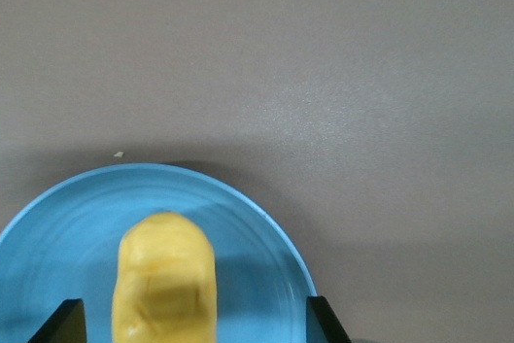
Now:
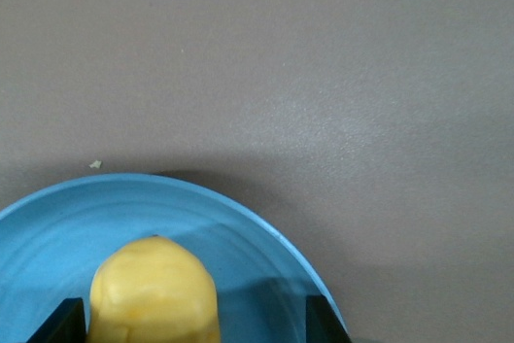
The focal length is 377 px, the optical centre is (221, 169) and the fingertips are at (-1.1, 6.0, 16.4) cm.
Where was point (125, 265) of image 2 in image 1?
[146, 231]
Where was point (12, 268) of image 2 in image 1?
[50, 237]
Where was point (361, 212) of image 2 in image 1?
[333, 198]
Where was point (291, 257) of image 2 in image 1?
[274, 233]
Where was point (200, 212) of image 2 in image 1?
[203, 194]
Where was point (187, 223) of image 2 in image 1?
[192, 203]
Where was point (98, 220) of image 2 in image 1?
[121, 199]
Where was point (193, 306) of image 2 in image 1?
[197, 263]
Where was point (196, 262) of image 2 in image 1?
[200, 232]
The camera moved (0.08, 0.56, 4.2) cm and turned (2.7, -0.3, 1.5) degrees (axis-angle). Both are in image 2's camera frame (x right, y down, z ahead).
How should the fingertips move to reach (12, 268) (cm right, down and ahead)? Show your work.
In image 1: (50, 237)
Lens distortion: small
Without the rotation = (50, 237) rotated by (-2.7, 0.3, -1.5) degrees = (53, 260)
Disparity in x = 53 - 12 = 41 px
Pixels from centre = 53 - 221 = -168 px
Depth = (focal length * move right - pixels from centre * move ahead) / disparity = (377 * 0.08 - (-168) * 4.2) / 41 = (30.16 - (-705.6)) / 41 = 735.76 / 41 = 17.9 cm
Right of the camera = (x - centre x) * depth / focal length = (12 - 221) * 17.9 / 377 = -9.9 cm
Down from the camera = (y - centre y) * depth / focal length = (268 - 169) * 17.9 / 377 = 4.7 cm
Offset = (right, down, depth) - fingertips = (-9.9, 4.7, 17.9) - (-1.1, 6.0, 16.4) = (-8.8, -1.3, 1.5) cm
Would closing now pinch that exact spot? no
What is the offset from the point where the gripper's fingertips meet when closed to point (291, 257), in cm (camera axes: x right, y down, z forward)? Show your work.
In image 1: (274, 233)
Lens distortion: small
Without the rotation = (274, 233) rotated by (-2.7, 0.3, -1.5) degrees = (278, 250)
Disparity in x = 278 - 291 = -13 px
Pixels from centre = 278 - 221 = 57 px
Depth = (focal length * move right - pixels from centre * move ahead) / disparity = (377 * 0.08 - 57 * 4.2) / (-13) = (30.16 - 239.4) / (-13) = -209.24 / (-13) = 16.1 cm
Right of the camera = (x - centre x) * depth / focal length = (291 - 221) * 16.1 / 377 = 3.0 cm
Down from the camera = (y - centre y) * depth / focal length = (257 - 169) * 16.1 / 377 = 3.8 cm
Offset = (right, down, depth) - fingertips = (3.0, 3.8, 16.1) - (-1.1, 6.0, 16.4) = (4.1, -2.2, -0.3) cm
Would closing now pinch that exact spot? no
